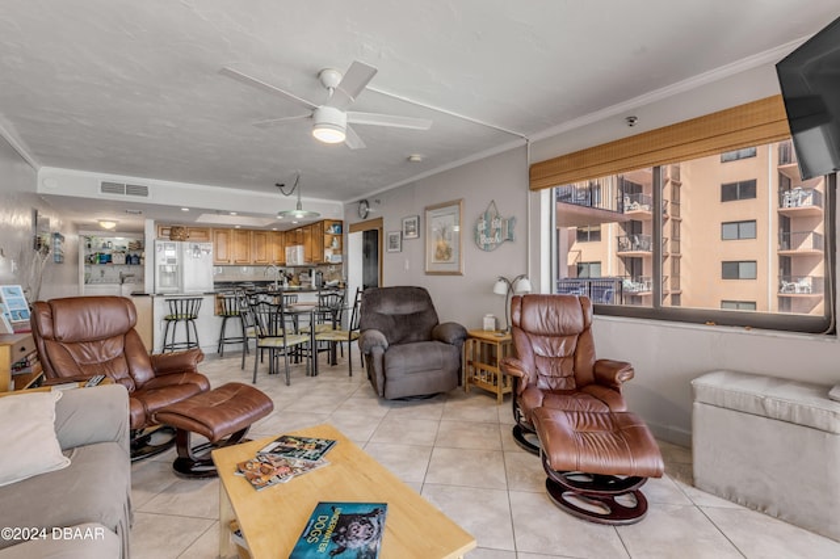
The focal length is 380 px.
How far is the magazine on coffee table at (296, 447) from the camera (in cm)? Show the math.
Edges: (257, 454), (336, 441)
Real size ≈ 35.3 cm
Size in the image = √((336 - 257)² + (454 - 441)²) = 80 px
Distance from the camera = focal length · real size / size in the image = 380 · 35.3 / 80 = 167.7 cm
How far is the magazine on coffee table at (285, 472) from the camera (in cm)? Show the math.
Edges: (247, 481), (323, 459)
Real size ≈ 31.3 cm
Size in the image = √((323 - 247)² + (481 - 459)²) = 79 px
Distance from the camera = focal length · real size / size in the image = 380 · 31.3 / 79 = 150.6 cm
